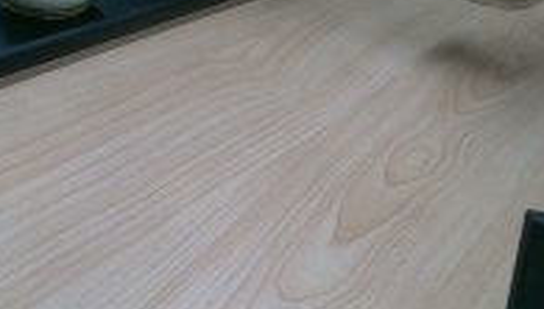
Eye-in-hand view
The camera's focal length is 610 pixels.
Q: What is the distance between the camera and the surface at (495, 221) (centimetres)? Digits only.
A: 29.9
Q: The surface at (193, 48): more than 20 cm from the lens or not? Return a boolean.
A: true
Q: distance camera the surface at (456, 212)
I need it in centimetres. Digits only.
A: 29.7
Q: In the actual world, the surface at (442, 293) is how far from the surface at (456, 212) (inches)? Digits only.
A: 2.4
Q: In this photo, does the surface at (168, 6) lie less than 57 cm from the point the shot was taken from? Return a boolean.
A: true
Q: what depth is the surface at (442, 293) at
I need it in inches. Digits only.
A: 9.7
